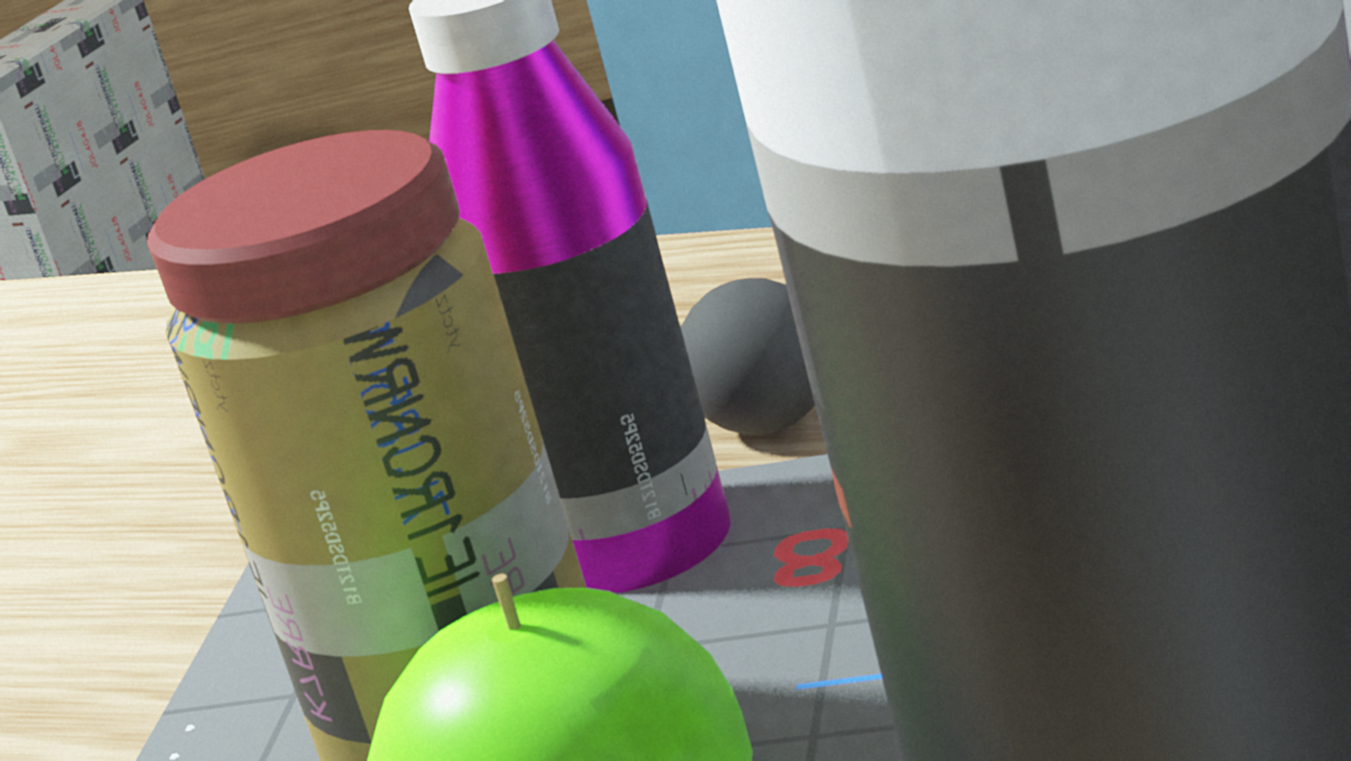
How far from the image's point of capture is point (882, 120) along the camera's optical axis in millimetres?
330

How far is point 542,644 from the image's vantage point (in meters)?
0.429

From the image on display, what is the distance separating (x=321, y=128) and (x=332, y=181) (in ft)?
11.314

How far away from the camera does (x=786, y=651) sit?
1.738ft

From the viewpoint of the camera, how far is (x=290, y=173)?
47.4cm

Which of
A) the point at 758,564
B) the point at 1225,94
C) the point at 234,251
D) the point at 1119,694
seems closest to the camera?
the point at 1225,94

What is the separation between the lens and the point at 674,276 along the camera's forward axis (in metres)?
0.739

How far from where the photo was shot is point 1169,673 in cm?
35.8

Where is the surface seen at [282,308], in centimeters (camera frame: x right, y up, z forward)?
(-7.1, 1.3, 44.5)

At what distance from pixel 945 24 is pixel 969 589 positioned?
0.290 ft

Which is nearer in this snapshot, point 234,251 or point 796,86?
point 796,86

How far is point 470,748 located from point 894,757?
103 mm

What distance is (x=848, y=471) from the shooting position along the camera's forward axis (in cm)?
37.5

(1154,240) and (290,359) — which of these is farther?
(290,359)

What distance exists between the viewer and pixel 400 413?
454 mm

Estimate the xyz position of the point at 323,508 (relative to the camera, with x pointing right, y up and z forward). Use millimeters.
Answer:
(-66, -24, 460)

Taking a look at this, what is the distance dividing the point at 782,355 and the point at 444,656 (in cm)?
19.2
